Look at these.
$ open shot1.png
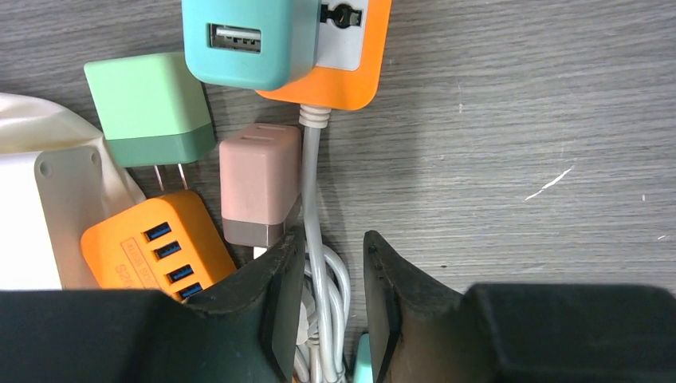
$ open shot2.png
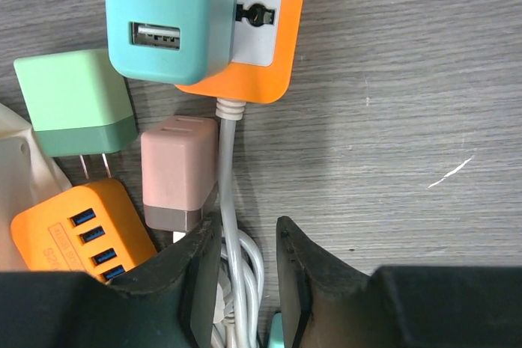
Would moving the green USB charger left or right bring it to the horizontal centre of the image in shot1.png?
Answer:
Right.
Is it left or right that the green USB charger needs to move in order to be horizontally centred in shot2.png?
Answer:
Right.
